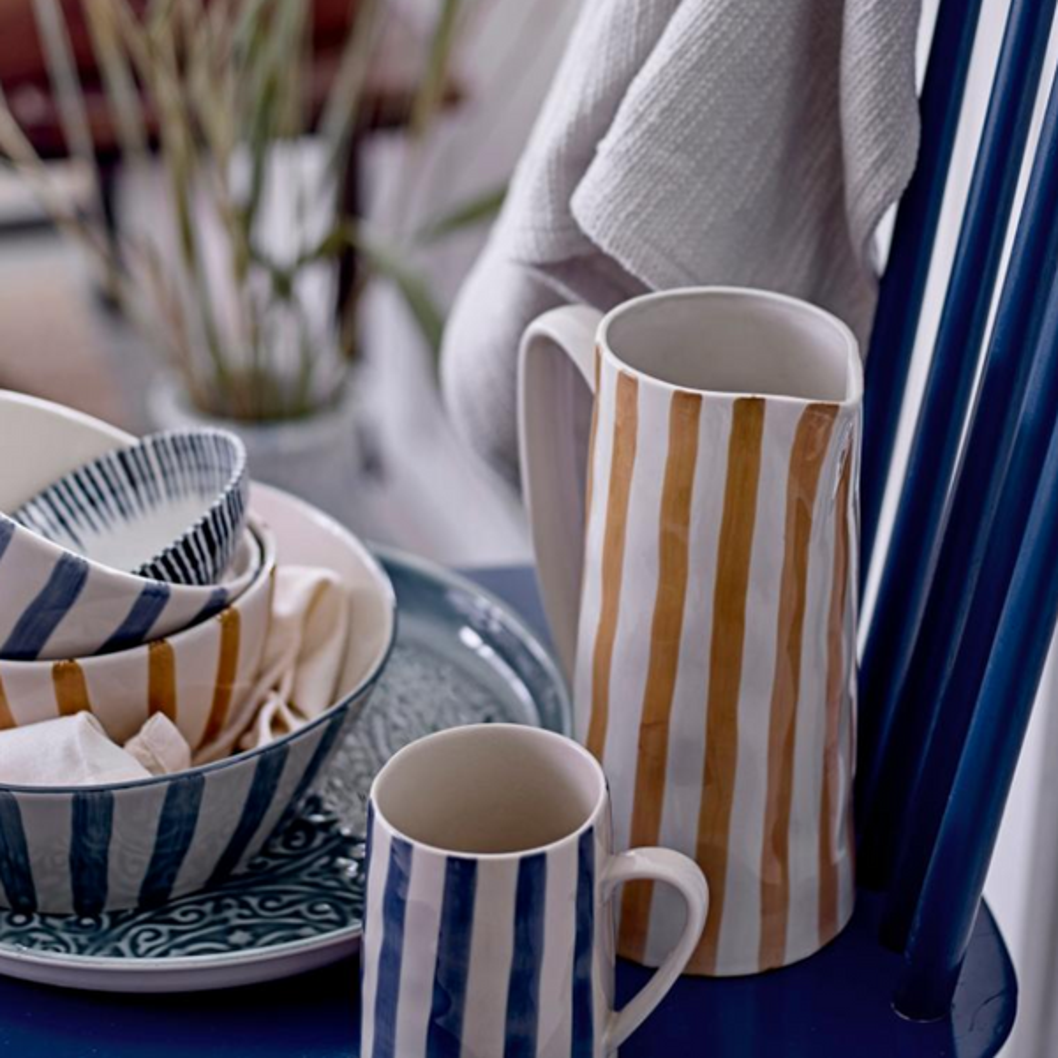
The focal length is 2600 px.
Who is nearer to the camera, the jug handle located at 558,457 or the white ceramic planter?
jug handle
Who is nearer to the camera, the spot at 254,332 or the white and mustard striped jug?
white and mustard striped jug
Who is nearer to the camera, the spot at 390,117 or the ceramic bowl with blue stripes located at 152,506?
ceramic bowl with blue stripes located at 152,506
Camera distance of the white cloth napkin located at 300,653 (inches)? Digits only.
35
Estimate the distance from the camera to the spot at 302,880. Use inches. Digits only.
34
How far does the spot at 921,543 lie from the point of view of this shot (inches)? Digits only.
34
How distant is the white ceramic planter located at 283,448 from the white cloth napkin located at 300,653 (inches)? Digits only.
40
